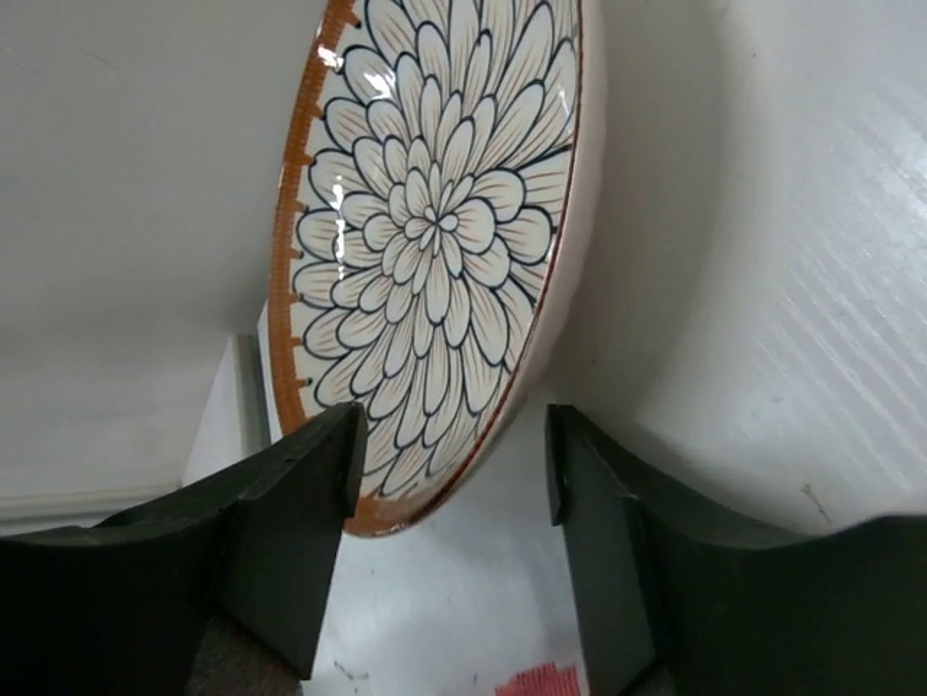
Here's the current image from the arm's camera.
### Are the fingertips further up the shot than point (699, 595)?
yes

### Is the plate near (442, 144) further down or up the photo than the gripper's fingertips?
up

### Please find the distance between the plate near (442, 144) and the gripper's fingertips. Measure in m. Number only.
0.103

